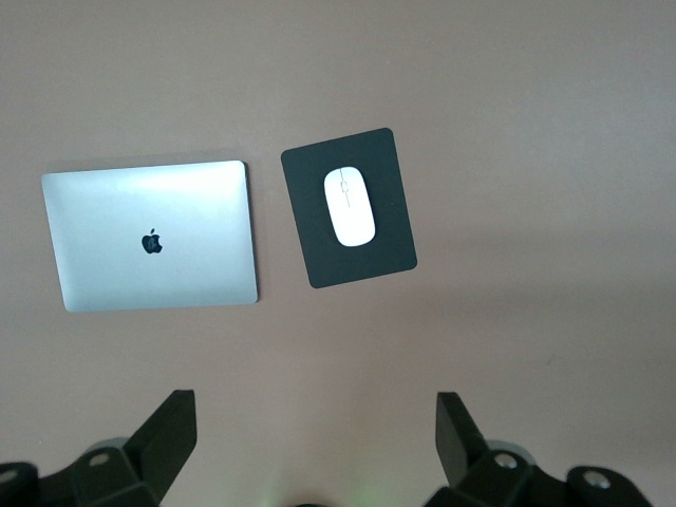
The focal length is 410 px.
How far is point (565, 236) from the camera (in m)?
0.600
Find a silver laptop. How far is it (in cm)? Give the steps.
Location: (146, 237)
Edges: (54, 245), (251, 231)
Apparent size = √((251 − 54)² + (245 − 231)²) = 197 px
True size ≈ 30.5 cm
Depth = focal length × true size / apparent size = 410 × 30.5 / 197 = 63.5 cm
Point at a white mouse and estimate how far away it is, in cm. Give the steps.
Location: (345, 192)
Edges: (339, 168), (359, 245)
Apparent size = √((359 − 339)² + (245 − 168)²) = 80 px
True size ≈ 11.3 cm
Depth = focal length × true size / apparent size = 410 × 11.3 / 80 = 57.9 cm
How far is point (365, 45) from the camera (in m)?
0.563
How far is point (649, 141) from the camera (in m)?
0.575
